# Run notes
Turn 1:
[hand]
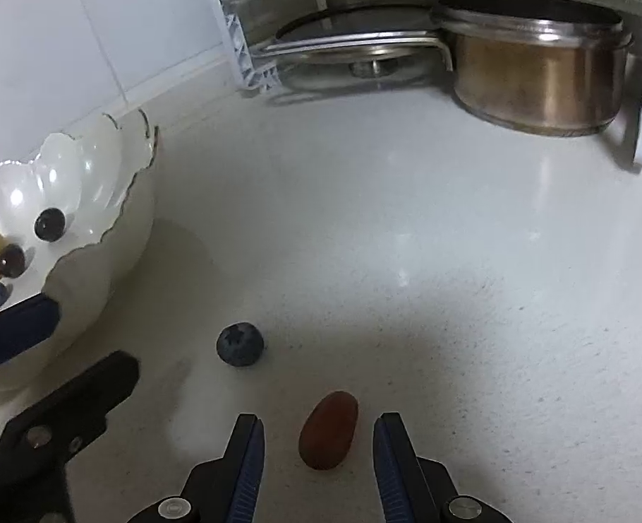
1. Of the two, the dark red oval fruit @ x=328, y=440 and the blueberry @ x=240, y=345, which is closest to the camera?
The dark red oval fruit, it seems.
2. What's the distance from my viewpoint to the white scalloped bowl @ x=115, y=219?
The white scalloped bowl @ x=115, y=219 sits about 20.4 cm away.
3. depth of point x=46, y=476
That's 8.2 cm.
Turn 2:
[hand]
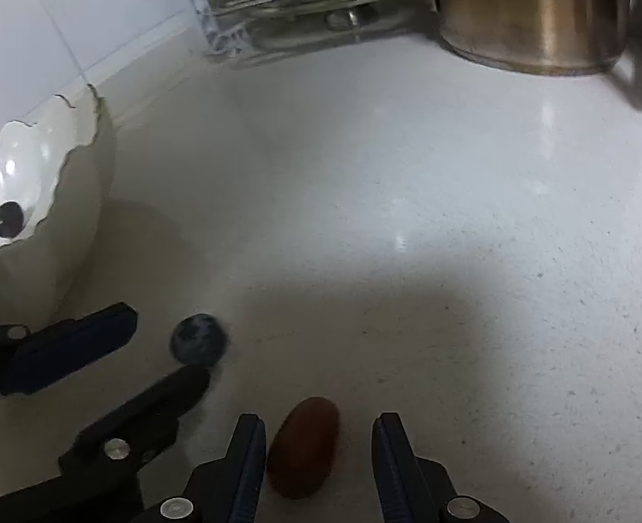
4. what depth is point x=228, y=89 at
Close to 35.5 cm.
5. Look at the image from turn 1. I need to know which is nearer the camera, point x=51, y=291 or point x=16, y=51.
It's point x=51, y=291.
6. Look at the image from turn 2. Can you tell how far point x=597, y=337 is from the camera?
Roughly 12.9 cm.
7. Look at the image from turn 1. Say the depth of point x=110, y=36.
Point x=110, y=36 sits about 37.7 cm away.
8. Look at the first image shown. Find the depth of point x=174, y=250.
The depth is 28.0 cm.
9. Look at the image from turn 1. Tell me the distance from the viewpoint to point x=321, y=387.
About 18.3 cm from the camera.
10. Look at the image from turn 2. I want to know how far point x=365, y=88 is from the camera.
The camera is 28.8 cm from point x=365, y=88.
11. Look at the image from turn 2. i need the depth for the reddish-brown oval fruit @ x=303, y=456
Roughly 11.7 cm.
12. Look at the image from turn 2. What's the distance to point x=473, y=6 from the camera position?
I'd say 24.4 cm.
